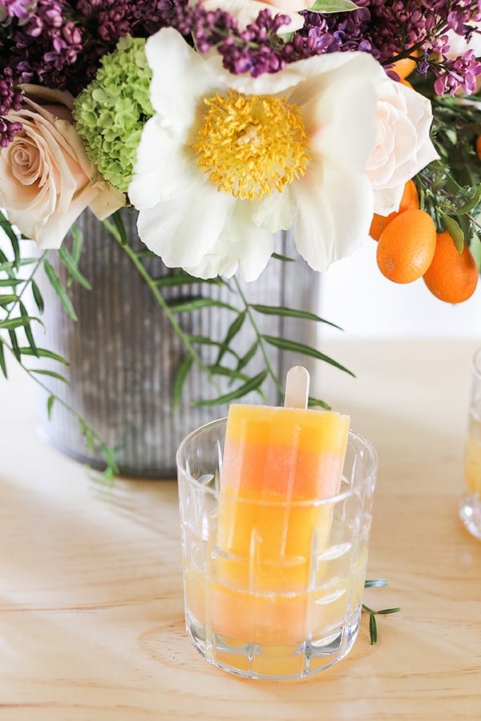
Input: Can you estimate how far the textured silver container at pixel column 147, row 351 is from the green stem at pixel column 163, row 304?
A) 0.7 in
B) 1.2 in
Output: B
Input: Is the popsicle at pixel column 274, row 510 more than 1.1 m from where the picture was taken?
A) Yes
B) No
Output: B
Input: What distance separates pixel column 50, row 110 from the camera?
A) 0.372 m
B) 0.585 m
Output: B
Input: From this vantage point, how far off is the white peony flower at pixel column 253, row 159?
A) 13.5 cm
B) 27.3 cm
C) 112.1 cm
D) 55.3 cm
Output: D
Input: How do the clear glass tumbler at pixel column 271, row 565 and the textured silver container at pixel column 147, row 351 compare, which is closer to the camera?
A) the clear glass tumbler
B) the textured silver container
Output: A
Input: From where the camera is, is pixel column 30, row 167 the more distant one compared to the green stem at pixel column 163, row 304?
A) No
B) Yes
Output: A
